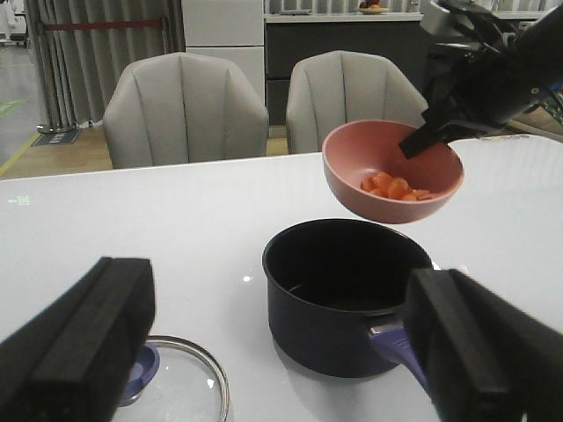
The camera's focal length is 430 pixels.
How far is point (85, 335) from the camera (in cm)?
7.8
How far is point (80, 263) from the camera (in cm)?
59.0
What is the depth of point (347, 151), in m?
0.459
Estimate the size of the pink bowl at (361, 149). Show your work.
Real size: about 12.6 cm
Edges: (325, 171), (463, 171)
Apparent size = 463 - 325 = 138 px
